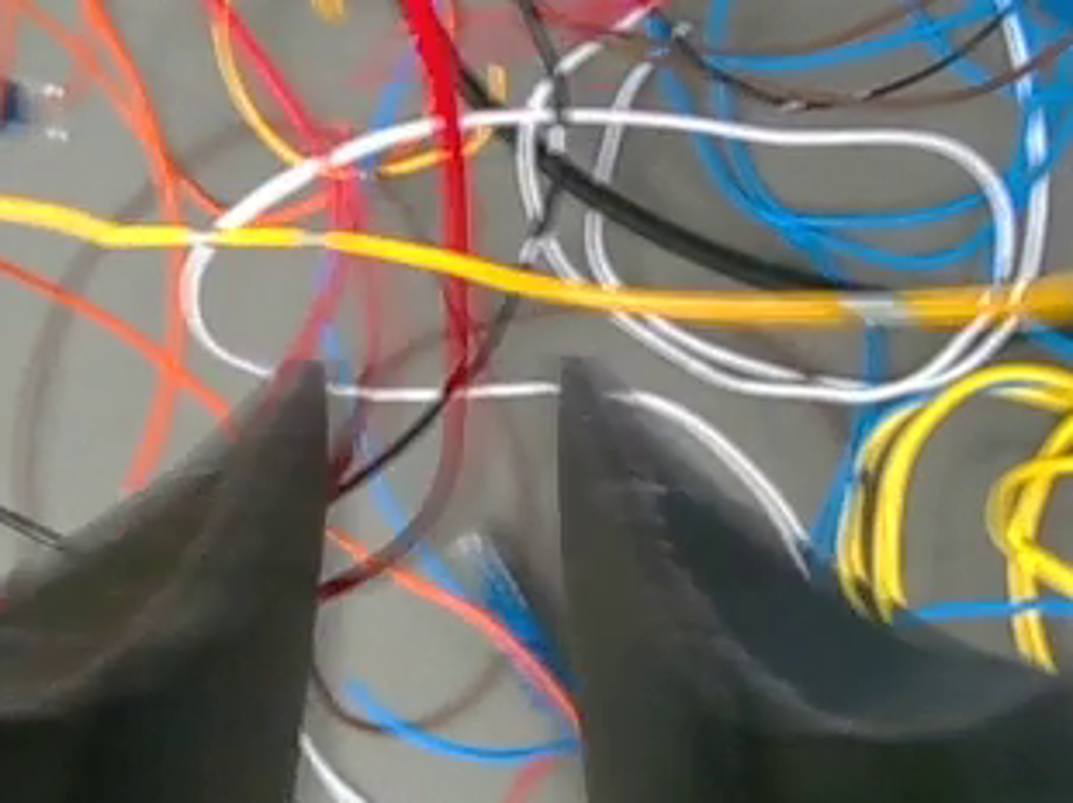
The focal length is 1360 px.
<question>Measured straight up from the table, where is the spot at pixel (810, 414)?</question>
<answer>It's 0.0 centimeters up.</answer>
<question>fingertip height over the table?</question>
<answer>The drop is 16.9 centimeters.</answer>
